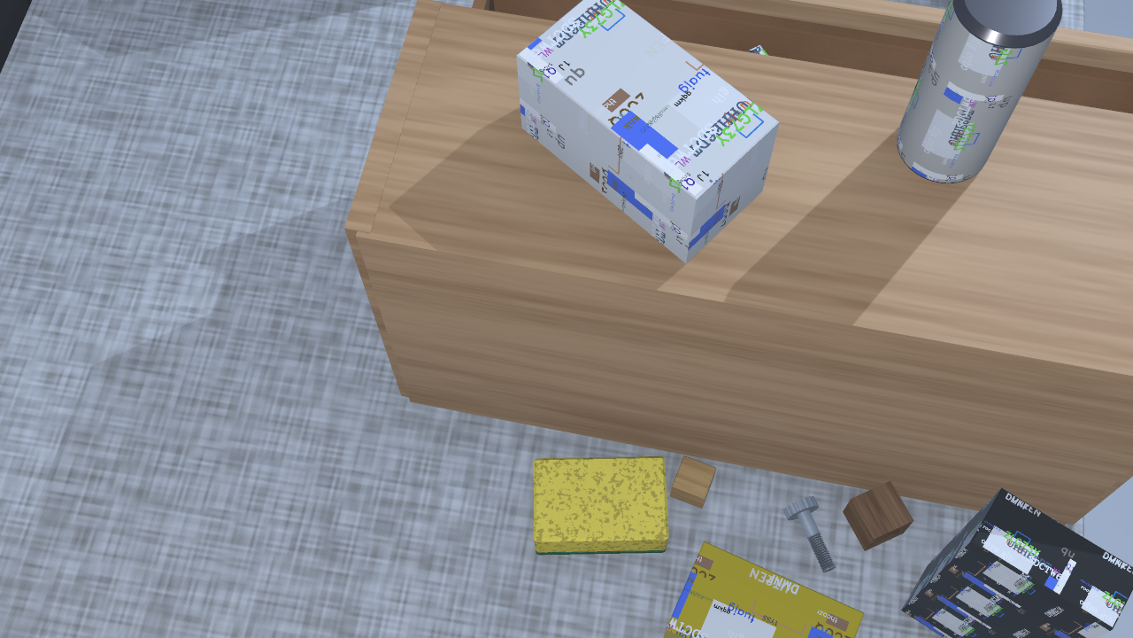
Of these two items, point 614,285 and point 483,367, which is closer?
point 614,285

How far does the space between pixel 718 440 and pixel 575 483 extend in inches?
4.09

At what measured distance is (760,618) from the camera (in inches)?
32.96

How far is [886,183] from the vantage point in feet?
2.424

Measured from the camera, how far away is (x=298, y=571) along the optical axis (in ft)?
2.970

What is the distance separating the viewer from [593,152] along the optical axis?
70.7 cm

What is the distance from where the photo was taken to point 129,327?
3.239 feet

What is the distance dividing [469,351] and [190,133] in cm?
37.1

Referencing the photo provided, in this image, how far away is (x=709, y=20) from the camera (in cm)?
84.0

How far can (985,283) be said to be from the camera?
0.711 meters

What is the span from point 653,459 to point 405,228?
272 mm

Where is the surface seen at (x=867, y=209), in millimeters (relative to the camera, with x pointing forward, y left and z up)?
(732, -171, 62)

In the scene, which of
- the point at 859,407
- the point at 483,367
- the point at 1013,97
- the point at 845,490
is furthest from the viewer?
the point at 845,490

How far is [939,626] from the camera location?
0.867 m

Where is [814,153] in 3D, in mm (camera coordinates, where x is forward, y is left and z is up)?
(748, -144, 96)

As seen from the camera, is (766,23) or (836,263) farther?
(766,23)

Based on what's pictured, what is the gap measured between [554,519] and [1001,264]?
1.127 feet
